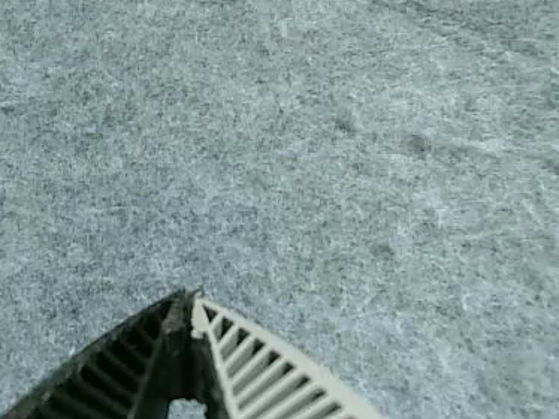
Depth reading at the surface at (368, 102)? Answer in a sentence.

It's 211 mm away.

What's the camera depth reading for the surface at (150, 166)? Tell me briefly.

Roughly 210 mm.

What distance separates the surface at (534, 386) from the camera? Answer in a sentence.

Its depth is about 173 mm.

Estimate the extra distance from the camera to the surface at (169, 163) compared with the surface at (378, 401). Tell me briefly.

35 mm.

How far back from the lens is the surface at (8, 117)? Tell me briefly.

About 224 mm.

Compute the norm of the vector from the surface at (169, 163) to the surface at (378, 401). Tell me briefly.

About 94 mm, straight-line.

distance camera the surface at (108, 44)
Answer in a sentence.

That's 232 mm.

